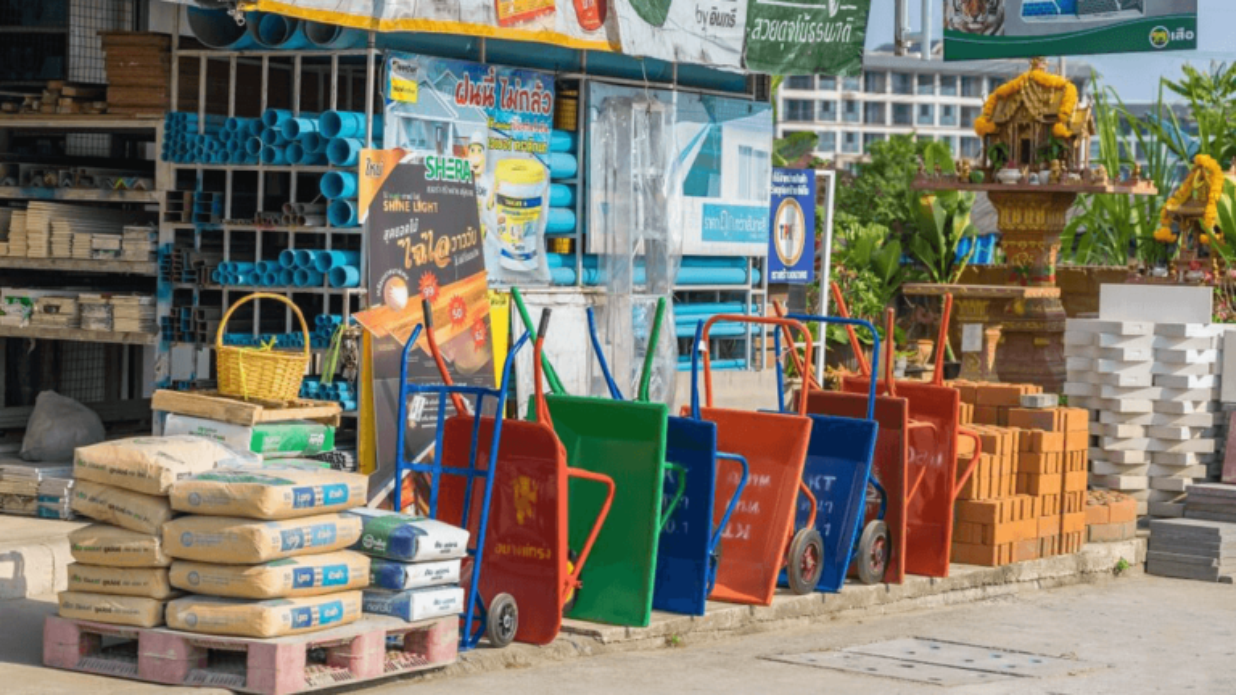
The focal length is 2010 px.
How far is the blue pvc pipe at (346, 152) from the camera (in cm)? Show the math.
Opposite edges: (325, 147), (363, 147)
Physical size ~ 22.7 cm
Size in the image = 363 - 325 = 38 px
Distance = focal length * physical size / size in the image = 2010 * 22.7 / 38 = 1200.7 cm
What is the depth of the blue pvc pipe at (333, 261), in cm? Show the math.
Opposite edges: (313, 260), (359, 260)
Physical size ~ 28.4 cm
Size in the image = 359 - 313 = 46 px
Distance = focal length * physical size / size in the image = 2010 * 28.4 / 46 = 1241.0 cm
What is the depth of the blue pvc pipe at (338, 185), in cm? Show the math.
Opposite edges: (319, 185), (357, 185)
Physical size ~ 23.3 cm
Size in the image = 357 - 319 = 38 px
Distance = focal length * physical size / size in the image = 2010 * 23.3 / 38 = 1232.4 cm
